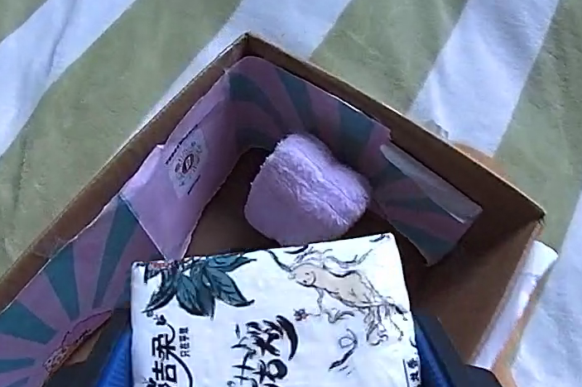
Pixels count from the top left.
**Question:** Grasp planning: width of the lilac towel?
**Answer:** 49 millimeters.

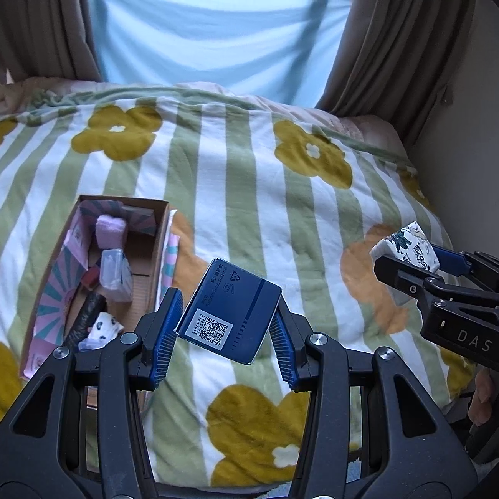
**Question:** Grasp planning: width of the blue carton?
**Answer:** 36 millimeters.

